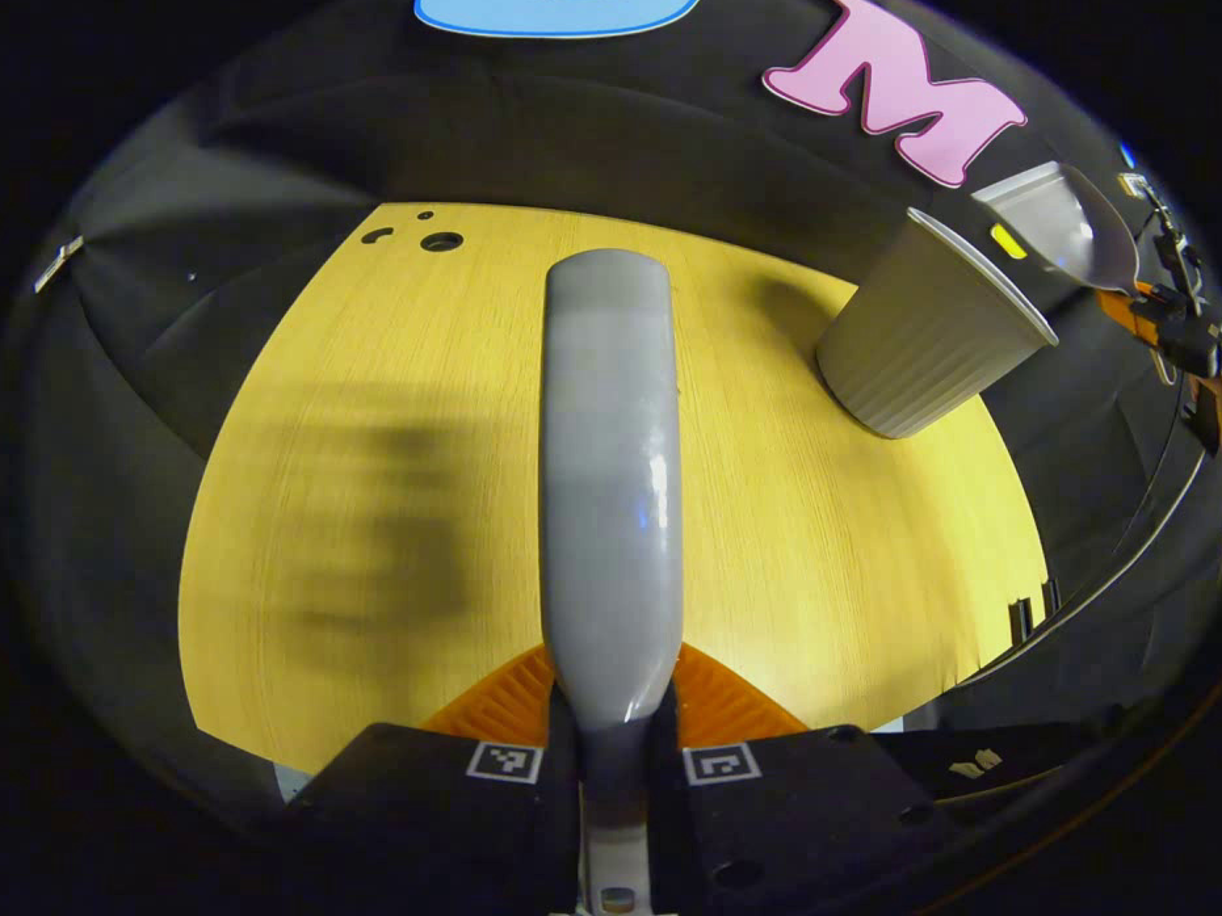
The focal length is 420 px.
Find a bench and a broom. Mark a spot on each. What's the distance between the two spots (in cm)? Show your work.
Bench: pixel (343, 498), depth: about 25.6 cm
Broom: pixel (611, 470), depth: about 11.2 cm
Offset in the image plane: about 19.9 cm
Depth offset = 25.6 - 11.2 = 14.4 cm
Distance = sqrt(offset in the image plane^2 + depth offset^2) = sqrt(19.9^2 + 14.4^2) = 24.6 cm
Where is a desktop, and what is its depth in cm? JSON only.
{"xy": [827, 563], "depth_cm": 32.3}
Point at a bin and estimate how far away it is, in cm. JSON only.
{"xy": [926, 345], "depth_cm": 31.9}
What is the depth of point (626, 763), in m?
0.092
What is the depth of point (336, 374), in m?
0.307
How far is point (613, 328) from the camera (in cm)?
12.0
